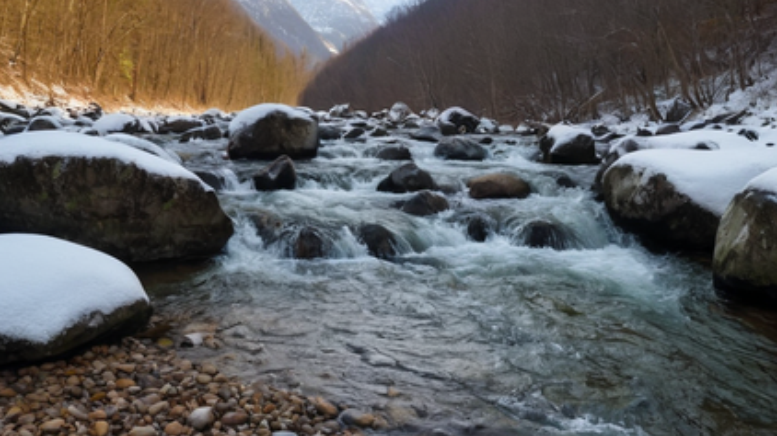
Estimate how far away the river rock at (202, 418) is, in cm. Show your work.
Edges: (186, 418), (214, 418)
Actual size ≈ 12.0 cm
Size in the image = 214 − 186 = 28 px
Focal length ≈ 530 px
Distance = focal length × actual size ÷ size in the image = 530 × 12.0 ÷ 28 = 227.1 cm
